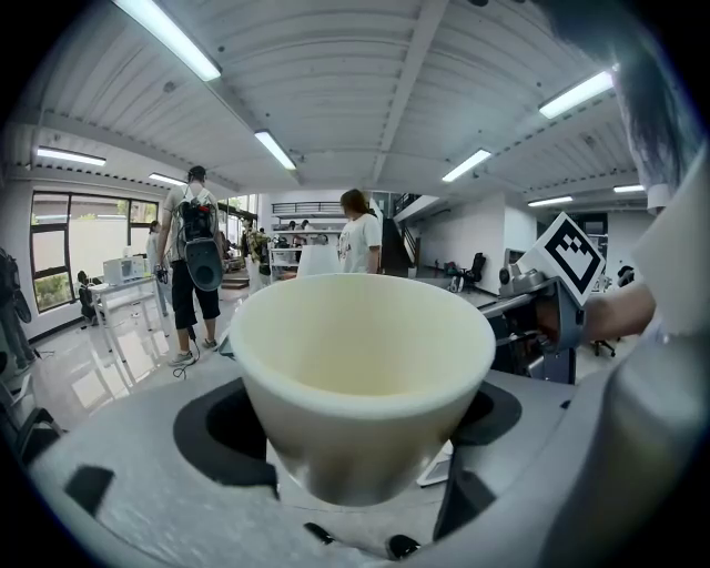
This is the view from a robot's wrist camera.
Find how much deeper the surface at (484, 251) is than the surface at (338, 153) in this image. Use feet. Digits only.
4.1
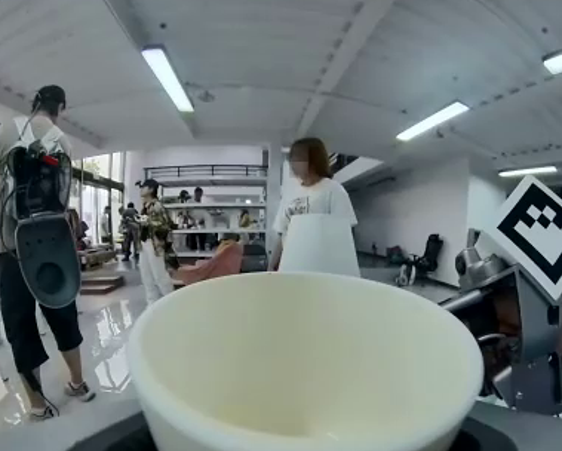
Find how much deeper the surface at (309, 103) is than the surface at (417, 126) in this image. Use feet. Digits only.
1.7
